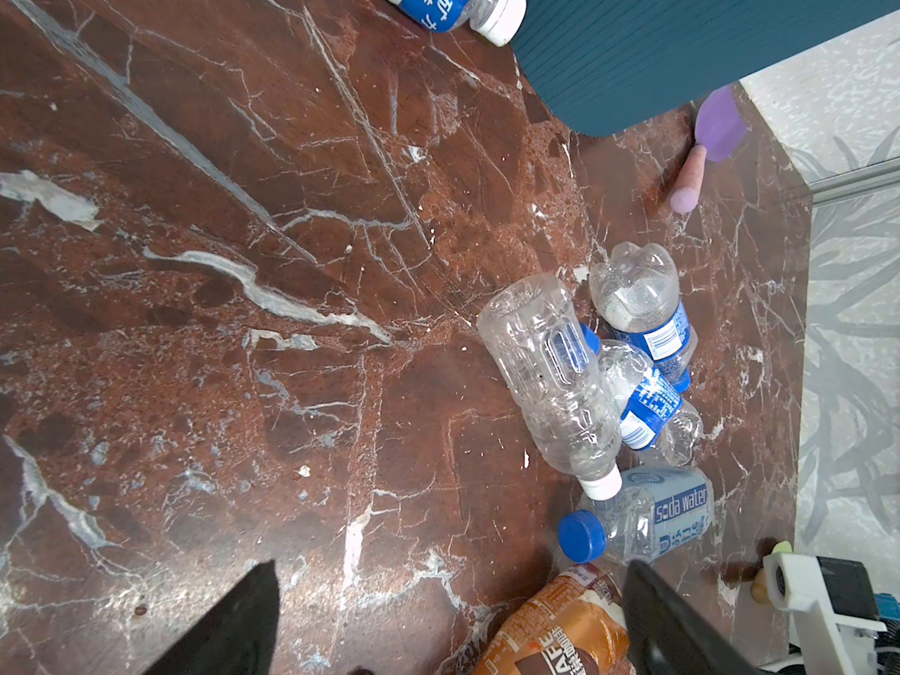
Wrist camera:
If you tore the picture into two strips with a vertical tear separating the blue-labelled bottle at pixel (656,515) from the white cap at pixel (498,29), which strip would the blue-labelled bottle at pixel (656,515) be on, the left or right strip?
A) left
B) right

B)

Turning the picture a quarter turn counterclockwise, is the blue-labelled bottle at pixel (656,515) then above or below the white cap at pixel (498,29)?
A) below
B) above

B)

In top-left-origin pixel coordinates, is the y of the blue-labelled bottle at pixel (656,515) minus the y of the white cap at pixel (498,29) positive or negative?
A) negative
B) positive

B)

